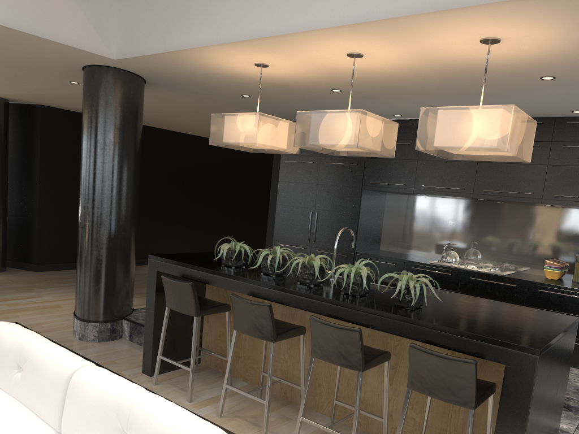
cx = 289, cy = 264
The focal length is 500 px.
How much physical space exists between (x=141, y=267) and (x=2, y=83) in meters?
4.20

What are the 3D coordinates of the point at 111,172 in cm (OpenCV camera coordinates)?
(-176, -91, 494)

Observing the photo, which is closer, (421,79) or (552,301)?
(421,79)

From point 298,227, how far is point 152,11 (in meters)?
3.65

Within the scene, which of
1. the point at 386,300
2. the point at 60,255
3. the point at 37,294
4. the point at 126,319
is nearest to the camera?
the point at 386,300

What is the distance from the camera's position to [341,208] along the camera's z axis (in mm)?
6702

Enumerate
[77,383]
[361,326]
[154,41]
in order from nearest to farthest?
[77,383] < [361,326] < [154,41]

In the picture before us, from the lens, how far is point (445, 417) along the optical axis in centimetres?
334

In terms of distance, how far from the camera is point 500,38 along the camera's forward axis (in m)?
2.98

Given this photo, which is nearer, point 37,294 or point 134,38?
point 134,38

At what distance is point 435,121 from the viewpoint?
9.81 feet

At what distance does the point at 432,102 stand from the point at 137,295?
16.0 ft

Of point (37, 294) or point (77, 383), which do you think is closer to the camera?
point (77, 383)

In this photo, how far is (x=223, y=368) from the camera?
4.63m

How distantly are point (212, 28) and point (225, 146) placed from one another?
3.16 ft

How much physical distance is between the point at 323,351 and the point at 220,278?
1062 millimetres

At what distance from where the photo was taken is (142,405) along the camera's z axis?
2054 mm

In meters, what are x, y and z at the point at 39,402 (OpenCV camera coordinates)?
(-1.23, 0.68, 2.46)

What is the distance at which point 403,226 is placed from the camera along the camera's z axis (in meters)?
6.90

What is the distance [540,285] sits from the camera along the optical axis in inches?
206

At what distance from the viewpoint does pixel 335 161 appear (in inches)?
265

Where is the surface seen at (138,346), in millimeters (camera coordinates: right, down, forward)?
(-1562, 841, 5156)

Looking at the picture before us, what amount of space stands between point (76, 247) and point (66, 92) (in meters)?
3.12
